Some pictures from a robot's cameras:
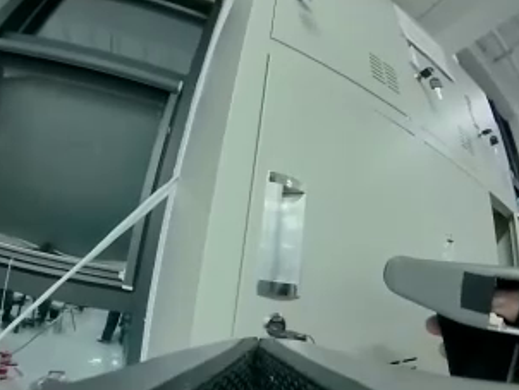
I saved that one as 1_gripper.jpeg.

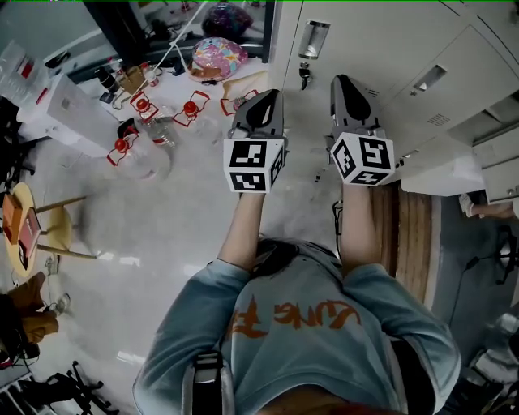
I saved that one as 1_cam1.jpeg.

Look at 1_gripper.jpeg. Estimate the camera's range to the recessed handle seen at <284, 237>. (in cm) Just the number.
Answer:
21.9
